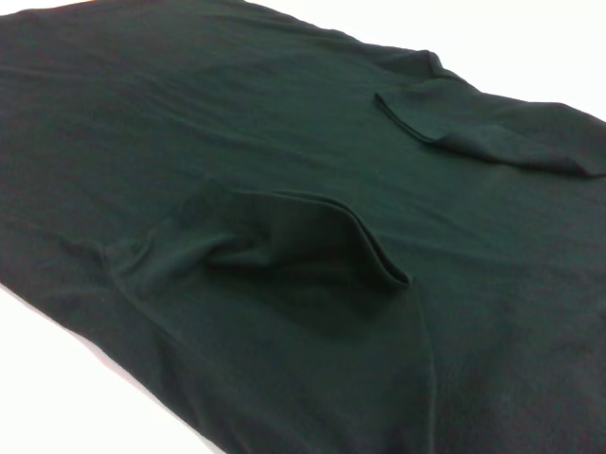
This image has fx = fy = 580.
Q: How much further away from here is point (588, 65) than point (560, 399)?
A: 39.0 centimeters
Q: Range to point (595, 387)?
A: 27.6 centimeters
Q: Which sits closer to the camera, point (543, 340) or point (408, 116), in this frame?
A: point (543, 340)
